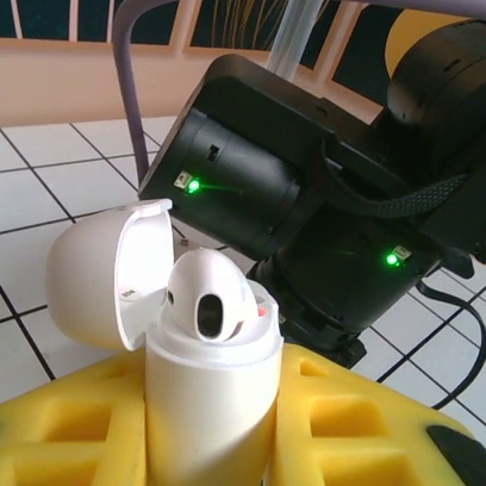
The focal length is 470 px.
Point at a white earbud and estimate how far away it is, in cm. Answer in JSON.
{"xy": [212, 300], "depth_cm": 6.7}
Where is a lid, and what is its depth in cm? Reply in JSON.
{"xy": [111, 262], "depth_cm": 6.6}
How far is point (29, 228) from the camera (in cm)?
45.6
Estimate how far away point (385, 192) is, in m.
0.17
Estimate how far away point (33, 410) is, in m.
0.07
